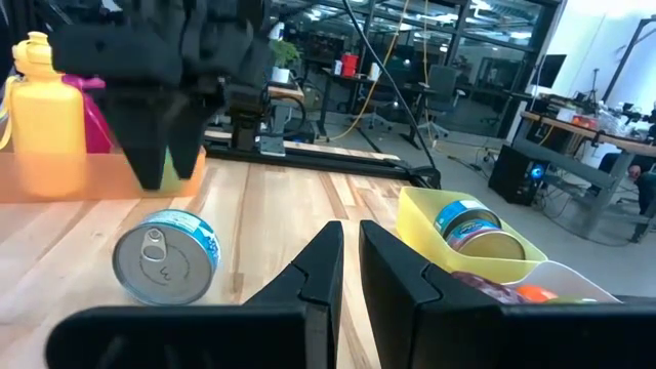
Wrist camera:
Query: Depth estimate for point (630, 200), please. Tell me briefly.
Result: 317 cm from the camera.
Query: What's the camera depth reading for point (218, 44)? Tell me briefly.
Result: About 26 cm.
Query: Can you tell me whether point (423, 110) or point (544, 195) is closer to the camera? Tell me briefly.
Result: Point (544, 195) is closer.
Query: between point (82, 314) and point (624, 86) which is further from camera
Tell me briefly.
Result: The farther one is point (624, 86).
Query: what is distance of point (589, 298) to the camera
Tell me briefly.
Result: Around 32 cm.
